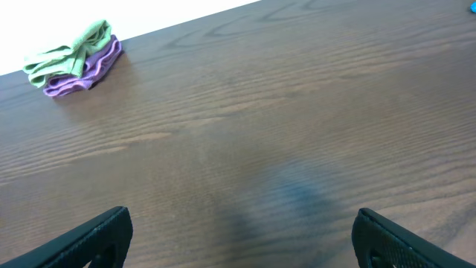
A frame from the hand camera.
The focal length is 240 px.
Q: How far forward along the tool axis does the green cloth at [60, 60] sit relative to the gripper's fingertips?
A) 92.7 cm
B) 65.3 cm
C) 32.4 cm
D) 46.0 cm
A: C)
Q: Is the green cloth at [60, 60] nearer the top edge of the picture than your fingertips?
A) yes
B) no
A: A)
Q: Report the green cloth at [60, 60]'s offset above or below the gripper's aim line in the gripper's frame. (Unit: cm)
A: Up 1.0 cm.
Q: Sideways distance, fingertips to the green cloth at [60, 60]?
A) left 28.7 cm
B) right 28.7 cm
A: A)
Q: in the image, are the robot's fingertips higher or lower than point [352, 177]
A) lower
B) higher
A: A)
